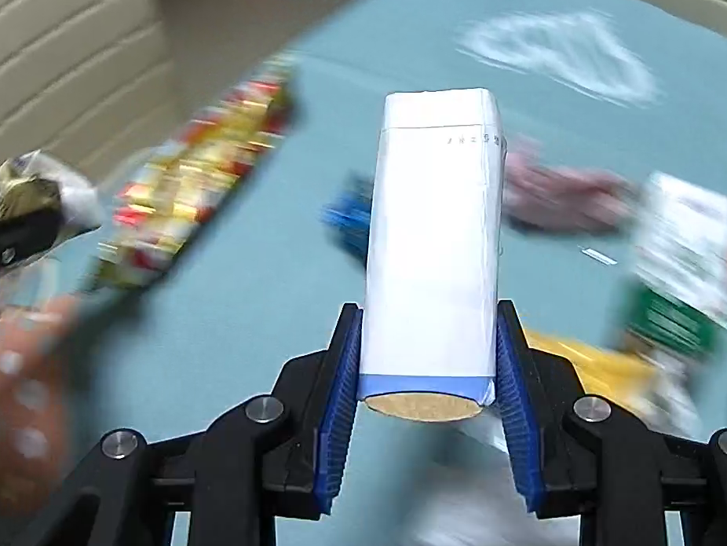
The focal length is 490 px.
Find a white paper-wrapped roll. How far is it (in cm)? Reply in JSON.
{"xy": [432, 251], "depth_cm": 11.6}
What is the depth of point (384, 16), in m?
0.423
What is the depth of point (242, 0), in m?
2.091
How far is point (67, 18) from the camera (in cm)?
44.7
